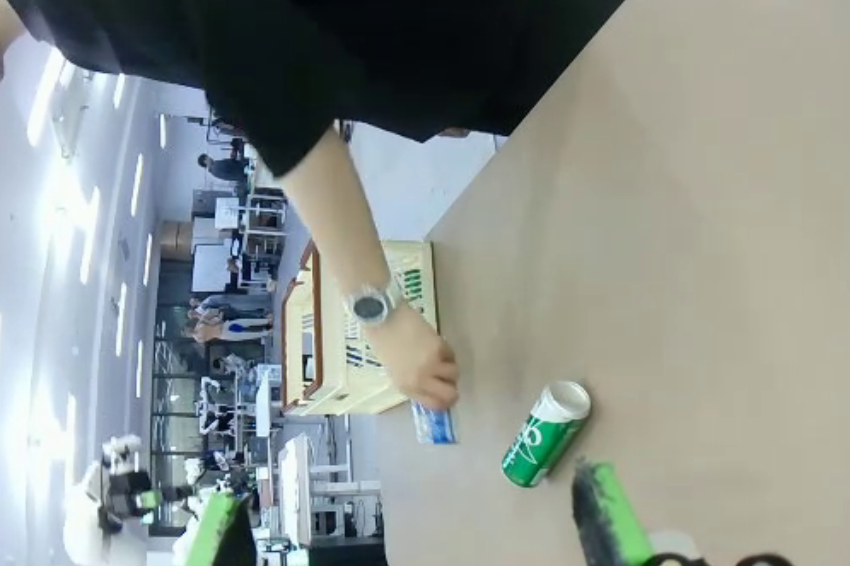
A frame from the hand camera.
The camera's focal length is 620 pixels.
(1) how far away is the green can from the camera in this shot
Use m. Answer in a sentence.
Solution: That's 0.609 metres.
(2) Looking at the picture, what's the actual width of the green can, in m? Tell me briefly.
Solution: Close to 0.051 metres.
(3) How far is the basket from where the picture was taken, in m? Tell me briefly.
Solution: Maybe 0.926 metres.
